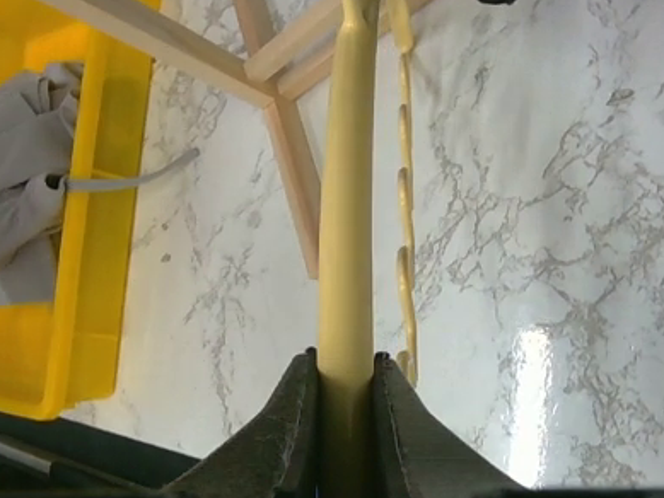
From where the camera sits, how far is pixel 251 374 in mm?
445

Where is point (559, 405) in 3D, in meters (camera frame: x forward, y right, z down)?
(0.319, 0.111, 0.077)

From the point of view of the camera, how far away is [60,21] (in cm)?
65.9

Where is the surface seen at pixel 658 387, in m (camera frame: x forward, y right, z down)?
(0.293, 0.148, 0.063)

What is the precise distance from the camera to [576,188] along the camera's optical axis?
1.092 ft

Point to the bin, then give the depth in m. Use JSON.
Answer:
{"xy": [96, 278], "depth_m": 0.510}

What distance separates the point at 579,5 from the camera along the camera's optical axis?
348 millimetres

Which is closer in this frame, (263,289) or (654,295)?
(654,295)

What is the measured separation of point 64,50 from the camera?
2.177 feet

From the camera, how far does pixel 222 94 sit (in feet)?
1.667

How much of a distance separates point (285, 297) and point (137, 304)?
0.507 ft

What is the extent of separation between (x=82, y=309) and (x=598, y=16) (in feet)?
1.289

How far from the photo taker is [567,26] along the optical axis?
35.1 cm

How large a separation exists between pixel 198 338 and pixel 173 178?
131mm

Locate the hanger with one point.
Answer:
[352, 176]

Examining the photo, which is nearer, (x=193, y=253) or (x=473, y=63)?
(x=473, y=63)

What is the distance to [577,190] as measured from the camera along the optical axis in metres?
0.332

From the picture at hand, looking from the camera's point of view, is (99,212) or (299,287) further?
(99,212)

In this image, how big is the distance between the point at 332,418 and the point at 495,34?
31.1 cm
